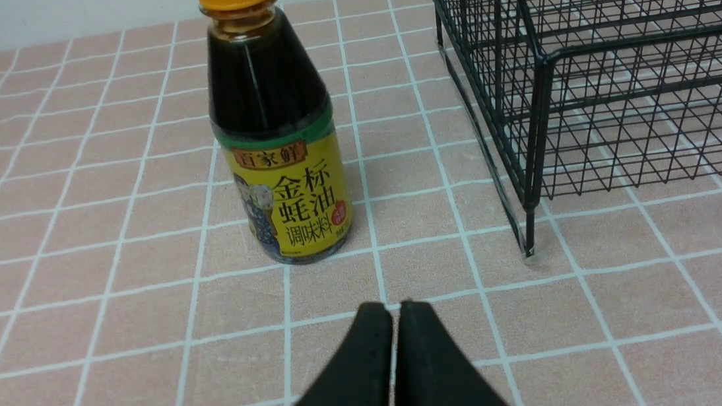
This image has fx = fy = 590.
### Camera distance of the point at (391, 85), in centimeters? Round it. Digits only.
46

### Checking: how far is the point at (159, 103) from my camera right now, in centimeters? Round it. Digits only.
48

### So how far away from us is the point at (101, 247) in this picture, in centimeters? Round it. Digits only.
36

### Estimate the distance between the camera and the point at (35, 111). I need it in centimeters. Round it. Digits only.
49

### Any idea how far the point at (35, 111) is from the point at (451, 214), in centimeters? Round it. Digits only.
36

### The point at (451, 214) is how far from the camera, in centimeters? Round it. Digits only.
35

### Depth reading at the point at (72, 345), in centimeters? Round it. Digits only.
31

